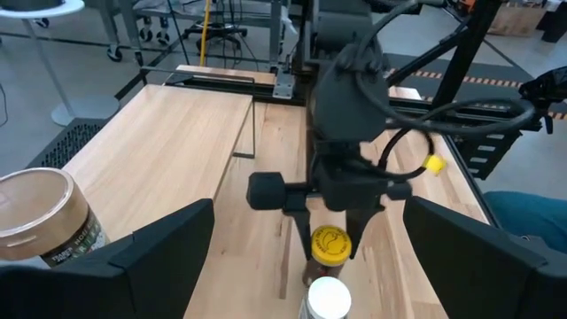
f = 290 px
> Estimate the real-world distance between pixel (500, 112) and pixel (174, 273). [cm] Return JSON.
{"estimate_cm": 98.4}
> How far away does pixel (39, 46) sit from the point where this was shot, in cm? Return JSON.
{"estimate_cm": 158.9}
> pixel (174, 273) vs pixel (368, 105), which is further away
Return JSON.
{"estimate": "pixel (368, 105)"}
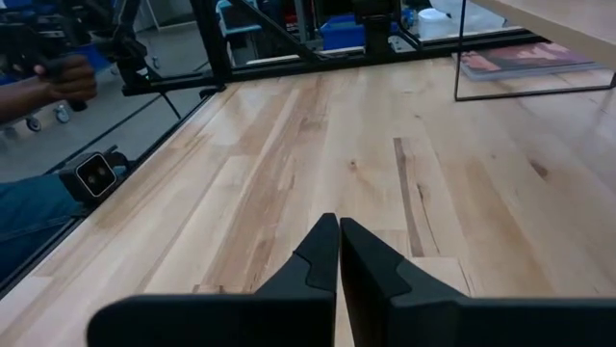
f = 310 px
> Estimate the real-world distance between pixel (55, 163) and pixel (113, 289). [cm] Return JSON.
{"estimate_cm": 286.1}
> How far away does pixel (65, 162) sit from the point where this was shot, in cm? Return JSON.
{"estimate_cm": 244.1}
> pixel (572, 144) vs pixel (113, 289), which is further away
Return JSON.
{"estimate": "pixel (572, 144)"}
